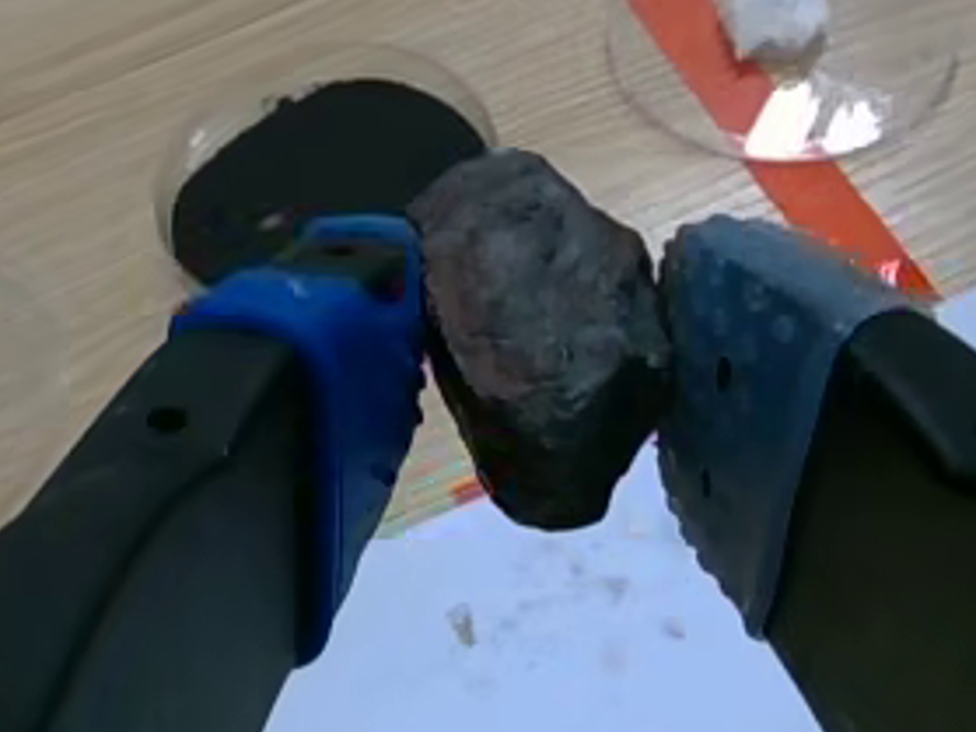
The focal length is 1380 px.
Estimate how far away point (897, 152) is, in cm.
34.4
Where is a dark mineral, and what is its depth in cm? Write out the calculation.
Location: (550, 344)
Edges: (436, 359), (659, 315)
Size in the image = sqrt((659 - 436)^2 + (359 - 315)^2) = 227 px
Actual size: about 2.2 cm
Distance = focal length * actual size / size in the image = 1380 * 2.2 / 227 = 13.4 cm
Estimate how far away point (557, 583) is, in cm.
29.0
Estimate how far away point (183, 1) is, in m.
0.410
